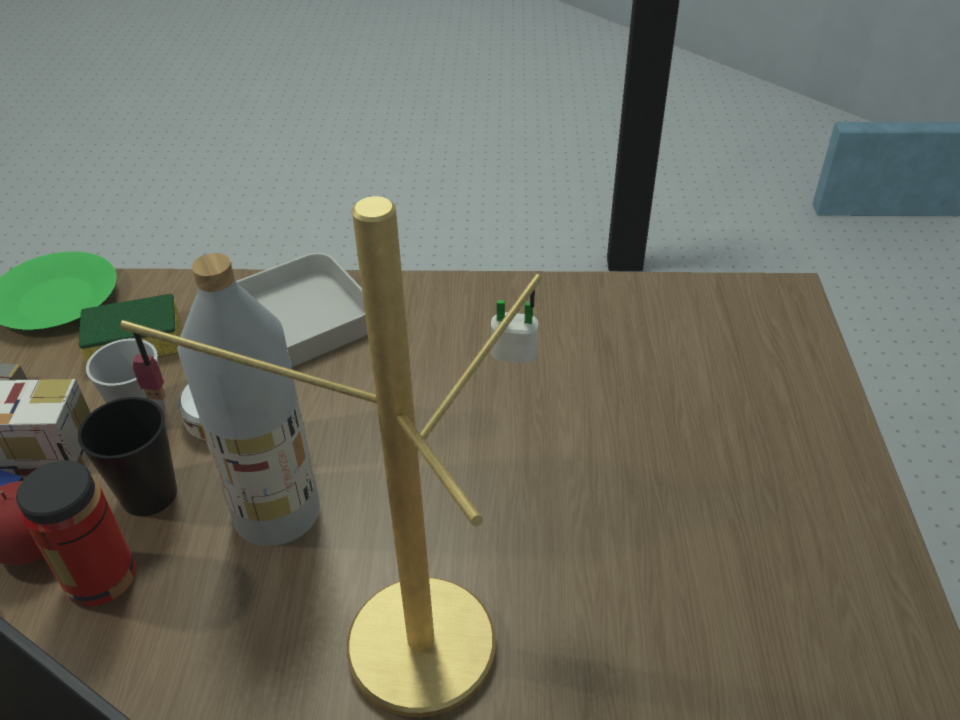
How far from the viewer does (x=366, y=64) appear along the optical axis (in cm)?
321.9

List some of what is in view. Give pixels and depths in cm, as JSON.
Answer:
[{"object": "sponge", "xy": [137, 311], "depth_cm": 110.2}, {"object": "jar", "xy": [76, 532], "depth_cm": 77.4}]

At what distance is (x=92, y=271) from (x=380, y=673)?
71.8cm

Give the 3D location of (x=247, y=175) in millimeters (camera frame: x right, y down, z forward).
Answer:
(-685, -544, 2685)

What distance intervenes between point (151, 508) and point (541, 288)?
0.548 m

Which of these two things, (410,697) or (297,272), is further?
(297,272)

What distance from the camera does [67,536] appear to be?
0.772 metres

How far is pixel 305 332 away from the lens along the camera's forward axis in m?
1.124

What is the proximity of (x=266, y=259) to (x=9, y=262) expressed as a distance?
67.4 centimetres

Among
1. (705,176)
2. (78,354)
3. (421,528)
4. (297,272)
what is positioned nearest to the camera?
(421,528)

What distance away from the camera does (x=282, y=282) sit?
119.4 cm

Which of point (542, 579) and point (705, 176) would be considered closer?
point (542, 579)

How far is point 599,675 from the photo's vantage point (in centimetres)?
79.0

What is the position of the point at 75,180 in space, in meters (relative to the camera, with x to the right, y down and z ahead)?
(-1.189, -0.528, 2.677)

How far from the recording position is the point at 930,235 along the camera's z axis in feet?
7.933

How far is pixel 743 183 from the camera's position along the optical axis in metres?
2.617

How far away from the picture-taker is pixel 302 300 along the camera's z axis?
1.170 metres

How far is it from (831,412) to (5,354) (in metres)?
0.975
